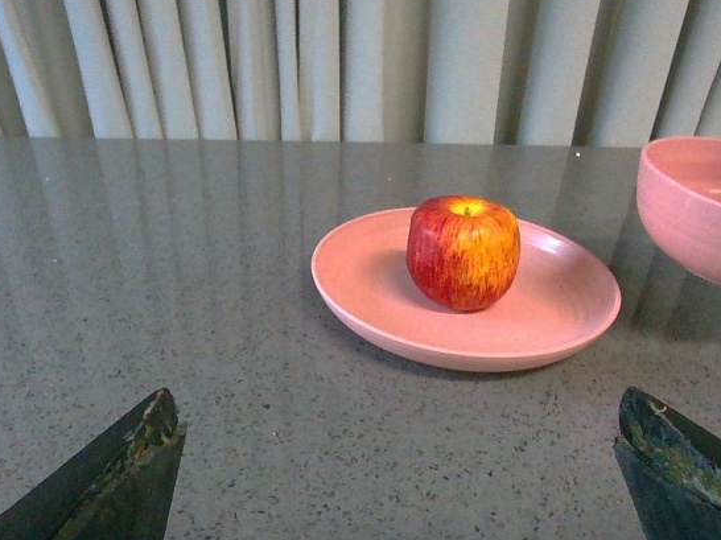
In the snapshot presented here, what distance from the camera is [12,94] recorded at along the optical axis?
2.286 ft

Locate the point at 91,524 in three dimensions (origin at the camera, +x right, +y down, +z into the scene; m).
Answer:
(-0.036, 0.034, 0.068)

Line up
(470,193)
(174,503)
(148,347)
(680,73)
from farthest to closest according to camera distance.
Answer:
(680,73) → (470,193) → (148,347) → (174,503)

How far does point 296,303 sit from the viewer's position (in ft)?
1.136

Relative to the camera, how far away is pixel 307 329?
0.319m

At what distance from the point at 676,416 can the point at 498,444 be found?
163 millimetres

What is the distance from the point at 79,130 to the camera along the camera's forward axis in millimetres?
725

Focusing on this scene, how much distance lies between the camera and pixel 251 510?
205 millimetres

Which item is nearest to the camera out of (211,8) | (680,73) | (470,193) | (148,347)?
(148,347)

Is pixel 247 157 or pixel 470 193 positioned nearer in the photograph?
pixel 470 193

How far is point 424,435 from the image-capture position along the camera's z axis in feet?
0.805

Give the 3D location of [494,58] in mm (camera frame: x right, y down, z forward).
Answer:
(170, -268, 680)

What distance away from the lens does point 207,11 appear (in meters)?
0.637

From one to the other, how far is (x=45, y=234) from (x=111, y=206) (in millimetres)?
74

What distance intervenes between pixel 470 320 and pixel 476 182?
0.303 meters

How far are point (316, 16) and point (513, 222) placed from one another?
0.457 metres

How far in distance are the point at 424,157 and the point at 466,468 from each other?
0.504 m

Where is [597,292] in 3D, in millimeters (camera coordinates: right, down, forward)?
(147, 14, 332)

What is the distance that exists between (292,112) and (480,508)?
1.990ft

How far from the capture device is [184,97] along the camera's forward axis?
27.16 inches

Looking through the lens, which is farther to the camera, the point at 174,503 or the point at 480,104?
the point at 480,104

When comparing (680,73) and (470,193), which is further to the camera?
(680,73)

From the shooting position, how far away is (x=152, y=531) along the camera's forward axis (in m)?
0.085
